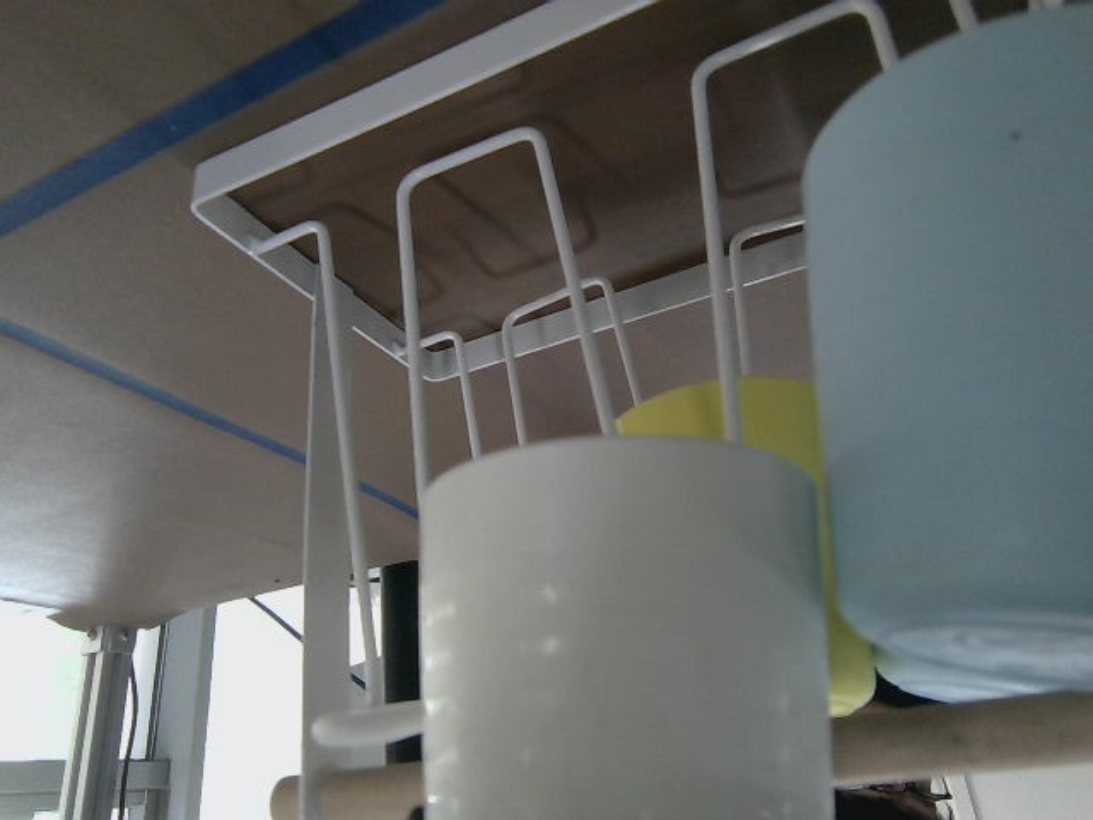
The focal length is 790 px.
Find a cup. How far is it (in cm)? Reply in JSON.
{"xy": [624, 593], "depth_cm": 9.7}
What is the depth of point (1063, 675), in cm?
13.3
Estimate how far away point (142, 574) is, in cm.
59.3
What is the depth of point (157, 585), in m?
0.618
